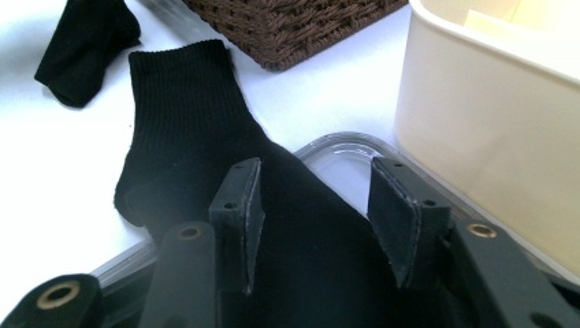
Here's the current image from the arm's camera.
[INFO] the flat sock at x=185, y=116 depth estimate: 18.7 centimetres
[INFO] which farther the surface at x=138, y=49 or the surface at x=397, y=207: the surface at x=138, y=49
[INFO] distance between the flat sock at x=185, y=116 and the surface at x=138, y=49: 11.1 centimetres
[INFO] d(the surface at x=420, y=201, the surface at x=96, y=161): 18.2 centimetres
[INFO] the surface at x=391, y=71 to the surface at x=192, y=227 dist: 17.9 centimetres
